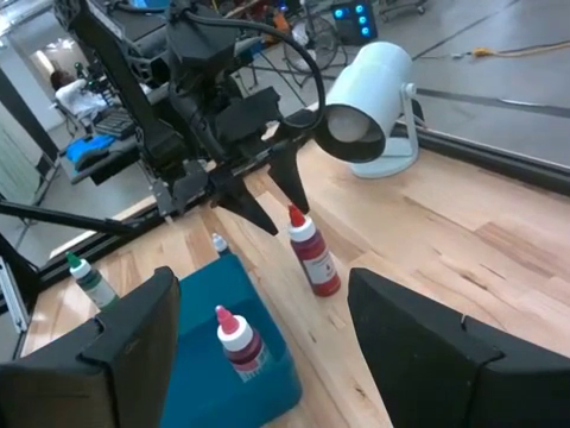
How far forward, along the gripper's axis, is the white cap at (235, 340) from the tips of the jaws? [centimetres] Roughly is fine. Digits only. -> 16
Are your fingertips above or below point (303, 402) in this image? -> above
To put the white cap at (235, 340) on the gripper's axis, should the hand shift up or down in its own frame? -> down
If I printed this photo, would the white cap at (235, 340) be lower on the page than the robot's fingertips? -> yes
